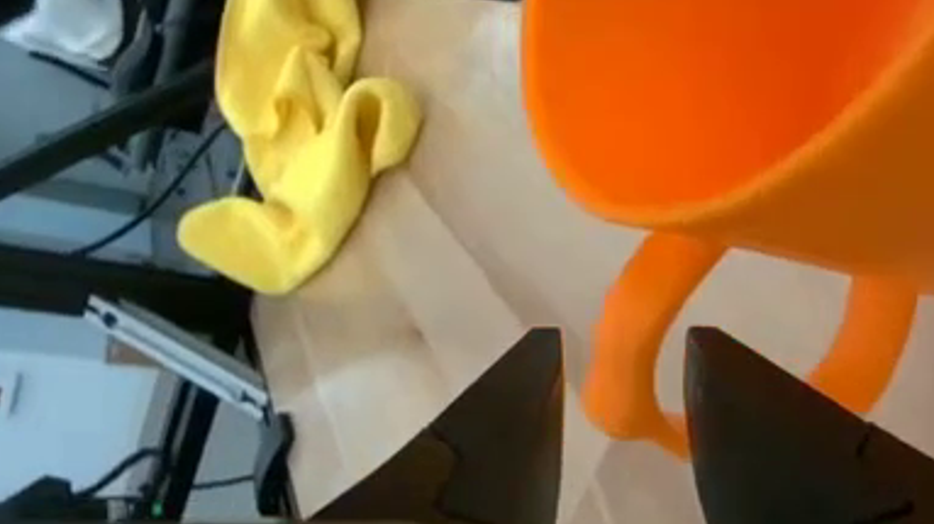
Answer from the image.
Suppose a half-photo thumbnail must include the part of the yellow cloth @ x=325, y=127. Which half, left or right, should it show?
Left
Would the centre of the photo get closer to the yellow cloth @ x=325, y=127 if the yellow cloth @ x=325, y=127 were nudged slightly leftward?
No
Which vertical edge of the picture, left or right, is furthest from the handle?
Left
